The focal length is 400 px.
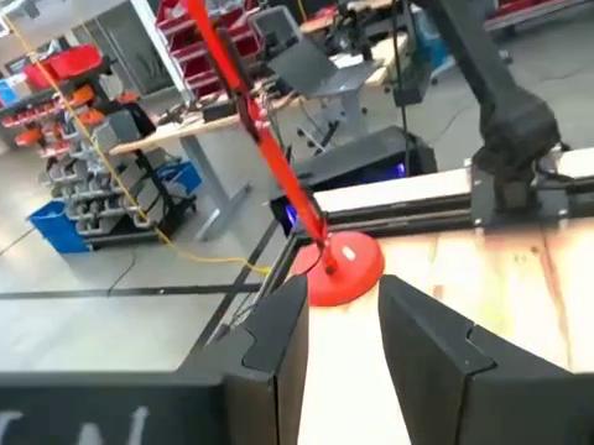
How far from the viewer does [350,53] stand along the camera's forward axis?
7.253 feet

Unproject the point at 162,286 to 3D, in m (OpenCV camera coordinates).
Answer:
(-0.859, 0.410, 2.591)

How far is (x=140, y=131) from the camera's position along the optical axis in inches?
98.48

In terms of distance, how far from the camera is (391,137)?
138.5 cm

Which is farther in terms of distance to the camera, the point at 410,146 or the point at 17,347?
the point at 17,347

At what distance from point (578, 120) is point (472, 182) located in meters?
2.368

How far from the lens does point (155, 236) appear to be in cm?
315.3

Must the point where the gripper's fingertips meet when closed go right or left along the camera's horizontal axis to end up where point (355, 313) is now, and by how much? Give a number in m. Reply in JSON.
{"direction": "right", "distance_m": 0.069}

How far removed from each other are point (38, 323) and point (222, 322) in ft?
5.113

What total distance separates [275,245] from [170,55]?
3727 mm

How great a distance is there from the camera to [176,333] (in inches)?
84.23

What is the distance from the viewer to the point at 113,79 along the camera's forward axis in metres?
2.740

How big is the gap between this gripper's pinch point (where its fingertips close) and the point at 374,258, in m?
0.500

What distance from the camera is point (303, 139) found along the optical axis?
3.379 m

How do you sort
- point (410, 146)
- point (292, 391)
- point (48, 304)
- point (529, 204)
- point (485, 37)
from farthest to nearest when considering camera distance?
point (48, 304)
point (410, 146)
point (529, 204)
point (485, 37)
point (292, 391)

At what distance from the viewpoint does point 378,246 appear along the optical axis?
2.041ft

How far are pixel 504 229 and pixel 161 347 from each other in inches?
75.35

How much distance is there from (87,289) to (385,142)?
252.1cm

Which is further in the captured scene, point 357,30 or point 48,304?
point 48,304

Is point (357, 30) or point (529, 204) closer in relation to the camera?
point (529, 204)

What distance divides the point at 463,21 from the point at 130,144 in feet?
7.826

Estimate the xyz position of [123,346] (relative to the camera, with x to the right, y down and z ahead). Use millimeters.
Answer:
(-951, 683, 2210)

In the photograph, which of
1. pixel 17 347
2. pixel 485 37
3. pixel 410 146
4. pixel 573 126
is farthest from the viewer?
pixel 17 347

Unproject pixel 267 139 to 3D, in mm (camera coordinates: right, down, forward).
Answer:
(-33, -96, 462)

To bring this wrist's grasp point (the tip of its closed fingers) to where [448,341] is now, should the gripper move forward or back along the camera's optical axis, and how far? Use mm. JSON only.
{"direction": "back", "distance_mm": 41}

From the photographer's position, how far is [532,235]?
54.5 cm

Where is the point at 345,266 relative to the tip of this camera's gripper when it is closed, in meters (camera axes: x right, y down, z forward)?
(0.061, 0.047, 0.497)
